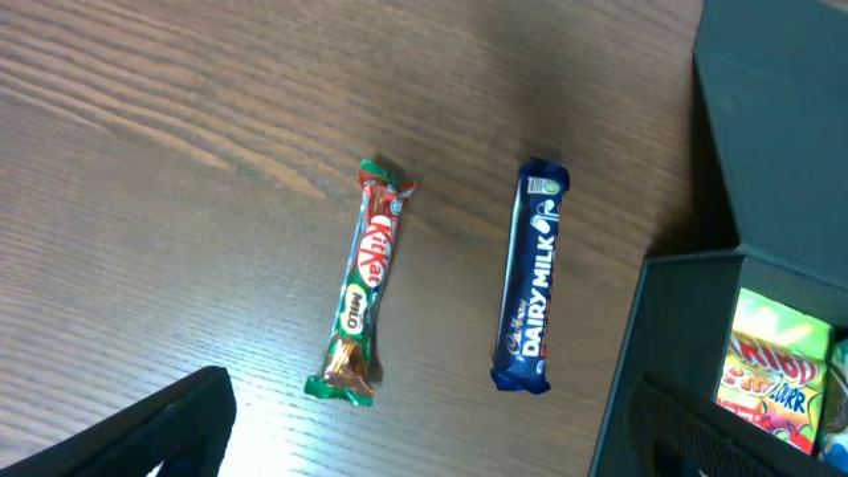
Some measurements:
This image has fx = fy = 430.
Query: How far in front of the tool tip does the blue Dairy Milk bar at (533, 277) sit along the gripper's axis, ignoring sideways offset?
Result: Roughly 15 cm.
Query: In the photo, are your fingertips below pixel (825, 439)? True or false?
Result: False.
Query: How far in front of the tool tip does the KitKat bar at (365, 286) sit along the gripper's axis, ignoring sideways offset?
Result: Roughly 13 cm.
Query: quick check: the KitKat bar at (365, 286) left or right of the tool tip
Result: Left.
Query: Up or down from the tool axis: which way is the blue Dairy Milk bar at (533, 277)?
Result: Down.
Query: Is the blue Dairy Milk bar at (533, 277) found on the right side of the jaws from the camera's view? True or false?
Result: True.
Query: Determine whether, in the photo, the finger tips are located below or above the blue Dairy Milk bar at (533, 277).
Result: Below.
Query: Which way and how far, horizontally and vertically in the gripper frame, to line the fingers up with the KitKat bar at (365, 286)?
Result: Left by 3 cm, down by 6 cm.
